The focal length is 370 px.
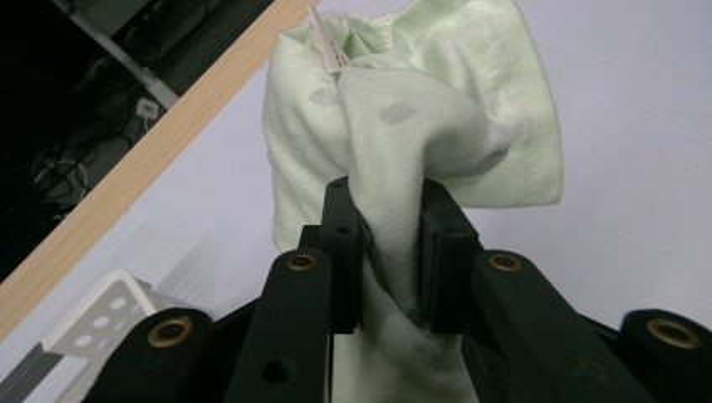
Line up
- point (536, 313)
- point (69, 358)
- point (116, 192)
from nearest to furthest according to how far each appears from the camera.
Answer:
point (536, 313) < point (69, 358) < point (116, 192)

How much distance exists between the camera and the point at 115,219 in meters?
0.386

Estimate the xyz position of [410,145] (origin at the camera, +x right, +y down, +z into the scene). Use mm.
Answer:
(13, -14, 91)

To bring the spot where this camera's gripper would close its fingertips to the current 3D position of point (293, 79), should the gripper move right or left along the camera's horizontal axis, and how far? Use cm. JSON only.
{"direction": "left", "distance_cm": 2.9}

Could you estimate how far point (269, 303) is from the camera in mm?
62

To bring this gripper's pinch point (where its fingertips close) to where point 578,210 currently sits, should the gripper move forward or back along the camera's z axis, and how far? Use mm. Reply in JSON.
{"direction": "forward", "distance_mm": 119}

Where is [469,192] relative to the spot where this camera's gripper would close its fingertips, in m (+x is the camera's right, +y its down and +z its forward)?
(0.028, -0.005, 0.012)

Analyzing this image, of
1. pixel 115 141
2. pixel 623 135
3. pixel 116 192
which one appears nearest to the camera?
pixel 623 135

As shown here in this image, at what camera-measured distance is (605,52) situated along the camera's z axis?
0.269 metres

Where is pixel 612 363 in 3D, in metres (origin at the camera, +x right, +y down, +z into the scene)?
(0.035, 0.022, 0.050)

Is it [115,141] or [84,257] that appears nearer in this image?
[84,257]

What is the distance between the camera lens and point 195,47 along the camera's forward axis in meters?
1.583

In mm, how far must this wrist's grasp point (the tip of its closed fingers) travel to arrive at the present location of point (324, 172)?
22

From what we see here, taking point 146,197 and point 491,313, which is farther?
point 146,197

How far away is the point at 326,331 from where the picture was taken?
0.056m

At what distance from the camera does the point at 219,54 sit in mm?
1511

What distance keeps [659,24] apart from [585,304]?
0.217 meters

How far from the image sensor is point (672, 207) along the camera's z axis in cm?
21.6

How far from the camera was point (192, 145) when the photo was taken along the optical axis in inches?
14.56

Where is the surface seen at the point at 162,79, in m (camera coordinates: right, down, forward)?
(-0.833, -0.524, 1.554)

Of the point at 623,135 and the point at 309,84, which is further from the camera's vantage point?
the point at 623,135

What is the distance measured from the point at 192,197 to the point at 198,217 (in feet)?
0.082

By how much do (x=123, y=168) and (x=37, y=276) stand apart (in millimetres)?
142

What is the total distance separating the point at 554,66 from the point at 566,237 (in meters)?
0.137

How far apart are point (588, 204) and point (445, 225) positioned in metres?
0.195

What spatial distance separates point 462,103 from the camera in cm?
9.8

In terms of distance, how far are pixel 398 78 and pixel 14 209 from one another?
165.7cm
